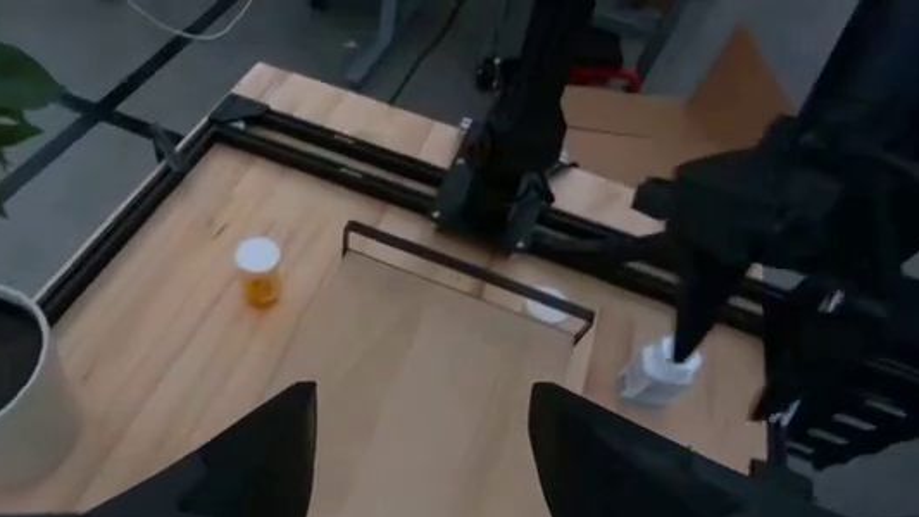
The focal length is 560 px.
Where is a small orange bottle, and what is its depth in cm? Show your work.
Location: (259, 252)
Edges: (257, 238), (257, 305)
Apparent size = 305 - 238 = 67 px
True size ~ 7.2 cm
Distance from the camera = focal length * true size / apparent size = 560 * 7.2 / 67 = 60.2 cm
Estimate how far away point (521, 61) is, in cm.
51.6
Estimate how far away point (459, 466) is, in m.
0.37
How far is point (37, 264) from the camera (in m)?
1.69
